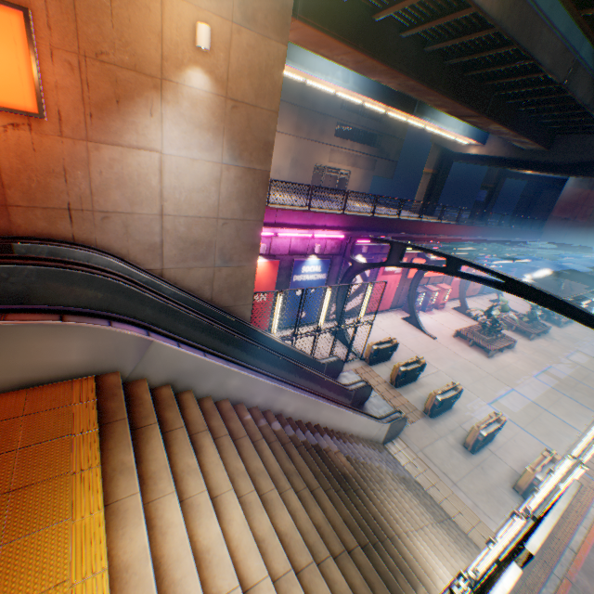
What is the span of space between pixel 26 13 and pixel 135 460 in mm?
7515

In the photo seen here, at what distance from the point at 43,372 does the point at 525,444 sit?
57.1ft

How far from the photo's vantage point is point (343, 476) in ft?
22.1

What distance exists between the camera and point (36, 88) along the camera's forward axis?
555 centimetres

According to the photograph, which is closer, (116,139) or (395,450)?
(116,139)

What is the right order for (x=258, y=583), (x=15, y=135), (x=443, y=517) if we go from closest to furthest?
(x=258, y=583) < (x=15, y=135) < (x=443, y=517)

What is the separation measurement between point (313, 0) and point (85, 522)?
15.1 meters

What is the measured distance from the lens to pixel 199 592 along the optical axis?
2.59 metres

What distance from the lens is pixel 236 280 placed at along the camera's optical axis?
32.7ft

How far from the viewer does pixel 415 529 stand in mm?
6961

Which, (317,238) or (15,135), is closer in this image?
(15,135)

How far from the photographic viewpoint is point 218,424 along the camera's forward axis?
5.08 metres

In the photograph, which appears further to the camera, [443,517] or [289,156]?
[289,156]

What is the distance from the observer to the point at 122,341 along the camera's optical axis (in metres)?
4.24

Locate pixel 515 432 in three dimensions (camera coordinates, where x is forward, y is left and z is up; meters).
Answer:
(13.84, -10.19, -6.29)

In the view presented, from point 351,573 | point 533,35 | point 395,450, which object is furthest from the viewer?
point 533,35

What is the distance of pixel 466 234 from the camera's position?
2492 centimetres

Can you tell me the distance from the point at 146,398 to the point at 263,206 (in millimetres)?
6646

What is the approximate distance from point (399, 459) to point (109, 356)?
11.0 meters

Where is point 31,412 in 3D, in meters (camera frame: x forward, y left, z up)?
(3.55, 3.18, -1.38)

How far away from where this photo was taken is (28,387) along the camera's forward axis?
3.85 m

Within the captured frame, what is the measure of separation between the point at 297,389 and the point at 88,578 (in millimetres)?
5365

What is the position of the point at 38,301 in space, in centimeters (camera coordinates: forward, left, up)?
(514, 447, -7)
